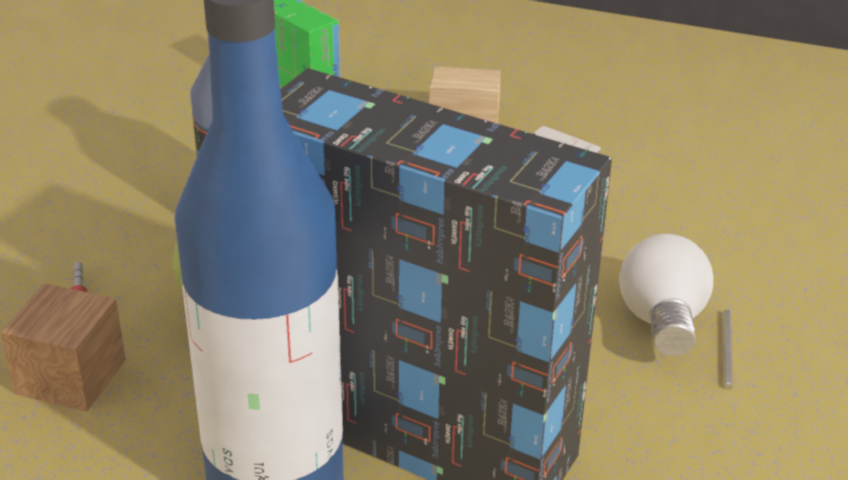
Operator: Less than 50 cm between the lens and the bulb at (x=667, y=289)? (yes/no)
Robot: No
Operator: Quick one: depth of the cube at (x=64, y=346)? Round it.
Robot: About 77 cm
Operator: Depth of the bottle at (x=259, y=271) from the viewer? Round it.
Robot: About 61 cm
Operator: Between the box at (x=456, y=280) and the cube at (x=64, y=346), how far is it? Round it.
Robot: About 25 cm
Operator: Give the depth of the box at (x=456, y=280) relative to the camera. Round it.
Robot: About 66 cm
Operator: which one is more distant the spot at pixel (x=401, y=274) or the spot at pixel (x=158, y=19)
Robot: The spot at pixel (x=158, y=19)
